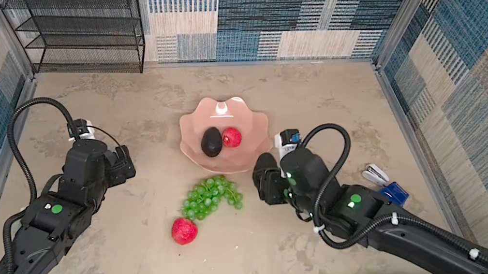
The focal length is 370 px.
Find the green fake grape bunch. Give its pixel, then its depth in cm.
(205, 197), 88.8 cm
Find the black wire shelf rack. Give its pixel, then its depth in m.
(66, 22), 1.141 m
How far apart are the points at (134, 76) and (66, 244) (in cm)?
73.6
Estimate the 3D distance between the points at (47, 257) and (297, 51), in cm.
100.7
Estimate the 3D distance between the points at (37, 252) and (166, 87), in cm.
73.1
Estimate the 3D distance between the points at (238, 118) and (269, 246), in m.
0.35
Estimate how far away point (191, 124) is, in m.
1.03
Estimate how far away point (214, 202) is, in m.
0.88
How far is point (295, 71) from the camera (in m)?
1.22
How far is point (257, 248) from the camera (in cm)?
85.4
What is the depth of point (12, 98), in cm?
117.5
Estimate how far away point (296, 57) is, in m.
1.27
